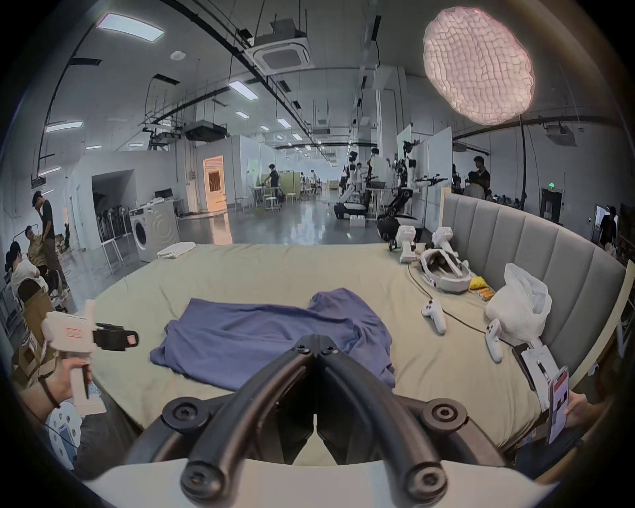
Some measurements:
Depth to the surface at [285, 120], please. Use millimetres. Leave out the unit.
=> 5933
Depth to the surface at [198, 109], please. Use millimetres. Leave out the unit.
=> 4806
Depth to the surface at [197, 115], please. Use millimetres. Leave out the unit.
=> 4920
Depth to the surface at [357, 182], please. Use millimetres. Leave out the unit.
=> 3759
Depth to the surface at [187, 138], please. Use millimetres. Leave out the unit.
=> 4874
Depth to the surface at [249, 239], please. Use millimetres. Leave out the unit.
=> 3181
